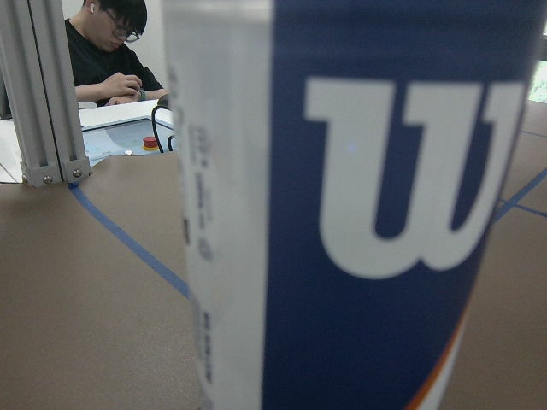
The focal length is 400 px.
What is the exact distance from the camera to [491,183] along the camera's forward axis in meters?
0.117

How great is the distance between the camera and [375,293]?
10.8 cm

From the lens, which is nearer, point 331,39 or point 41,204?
point 331,39

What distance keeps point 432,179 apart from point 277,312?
0.057m

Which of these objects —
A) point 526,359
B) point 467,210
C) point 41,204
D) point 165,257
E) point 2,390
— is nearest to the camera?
point 467,210

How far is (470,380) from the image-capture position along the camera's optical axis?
255 mm

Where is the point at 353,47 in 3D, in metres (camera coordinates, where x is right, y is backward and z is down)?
(0.019, -0.094, -0.038)

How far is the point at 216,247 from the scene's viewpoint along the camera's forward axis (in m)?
0.118

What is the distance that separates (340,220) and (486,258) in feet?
1.095

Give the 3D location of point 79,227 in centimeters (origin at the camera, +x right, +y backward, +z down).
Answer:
(-19.0, -38.9, 2.0)

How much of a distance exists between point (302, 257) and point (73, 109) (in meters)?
0.422

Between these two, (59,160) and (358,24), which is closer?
(358,24)

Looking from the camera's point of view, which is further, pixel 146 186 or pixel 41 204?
pixel 146 186

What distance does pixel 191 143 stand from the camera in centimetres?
13.4

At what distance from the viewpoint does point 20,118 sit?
41.2 centimetres

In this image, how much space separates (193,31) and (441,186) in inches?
3.88

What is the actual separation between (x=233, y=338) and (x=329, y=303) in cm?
3.5

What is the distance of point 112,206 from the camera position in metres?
0.430

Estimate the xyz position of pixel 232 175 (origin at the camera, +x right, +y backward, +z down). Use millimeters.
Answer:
(-11, -106, -8)

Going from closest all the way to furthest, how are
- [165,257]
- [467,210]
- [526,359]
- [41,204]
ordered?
[467,210]
[526,359]
[165,257]
[41,204]

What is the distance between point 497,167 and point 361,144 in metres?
0.045

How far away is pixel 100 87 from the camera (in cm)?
132.3

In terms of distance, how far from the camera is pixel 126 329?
27.7 centimetres
